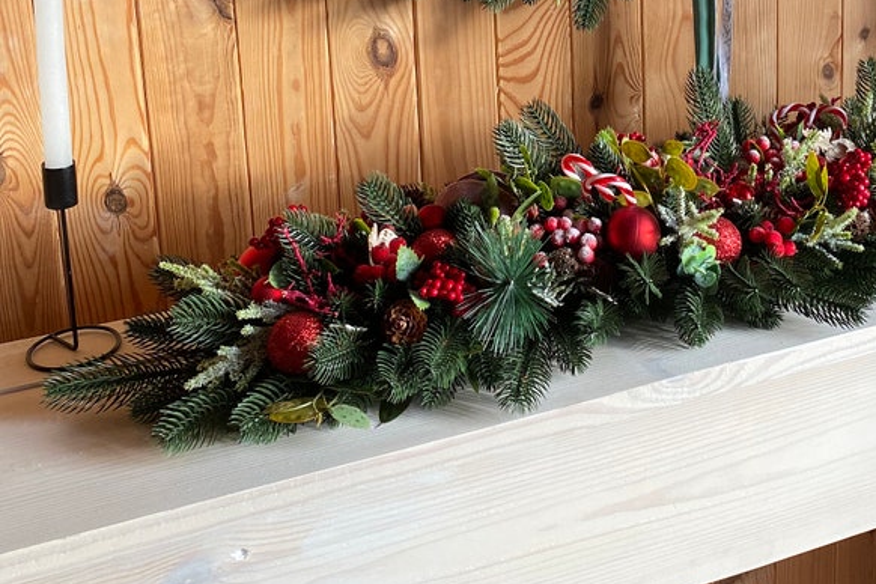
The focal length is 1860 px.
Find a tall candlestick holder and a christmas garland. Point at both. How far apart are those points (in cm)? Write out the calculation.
Tall candlestick holder: at (71, 333), depth ≈ 158.3 cm
Christmas garland: at (602, 253), depth ≈ 156.6 cm
Offset in the image plane ≈ 45.7 cm
Depth offset = 158.3 - 156.6 = 1.7 cm
Straight-line distance = √(offset in the image plane² + depth offset²) = √(45.7² + 1.7²) = 45.7 cm
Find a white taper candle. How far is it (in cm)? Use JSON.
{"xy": [51, 60], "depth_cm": 144.9}
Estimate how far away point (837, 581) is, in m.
2.231
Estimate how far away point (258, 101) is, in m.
1.740
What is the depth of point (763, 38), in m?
2.002
